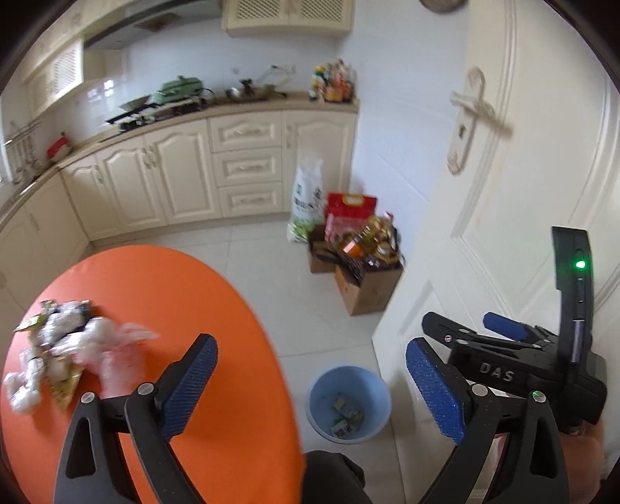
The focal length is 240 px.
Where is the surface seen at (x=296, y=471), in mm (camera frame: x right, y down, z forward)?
(-16, 207, 190)

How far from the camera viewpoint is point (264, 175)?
4.535ft

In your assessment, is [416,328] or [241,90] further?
[241,90]

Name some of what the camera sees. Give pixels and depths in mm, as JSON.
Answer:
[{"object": "pale blue bin", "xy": [333, 384], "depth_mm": 842}, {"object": "orange counter", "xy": [174, 291], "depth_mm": 339}, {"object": "white door", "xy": [504, 194], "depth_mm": 306}, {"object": "small carton", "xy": [345, 407], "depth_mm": 806}, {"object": "green-and-white packet", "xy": [341, 428], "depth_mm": 752}]

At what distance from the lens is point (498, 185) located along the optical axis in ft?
1.032

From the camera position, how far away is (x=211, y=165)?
4.128ft

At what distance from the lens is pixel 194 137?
1.105 metres

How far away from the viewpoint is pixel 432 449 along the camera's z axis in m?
0.520

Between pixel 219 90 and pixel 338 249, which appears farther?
pixel 219 90

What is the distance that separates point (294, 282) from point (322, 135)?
2.770ft

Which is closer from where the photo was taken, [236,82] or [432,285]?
[432,285]

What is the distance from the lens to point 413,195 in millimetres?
815

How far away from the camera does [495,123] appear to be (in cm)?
27.7

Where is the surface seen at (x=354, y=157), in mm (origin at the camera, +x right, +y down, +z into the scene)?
(255, -665, 1335)

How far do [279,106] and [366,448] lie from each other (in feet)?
5.326

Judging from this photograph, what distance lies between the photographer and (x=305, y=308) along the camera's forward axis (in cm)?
117.3

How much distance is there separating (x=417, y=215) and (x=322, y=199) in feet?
2.000

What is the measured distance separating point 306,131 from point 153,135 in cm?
88.4
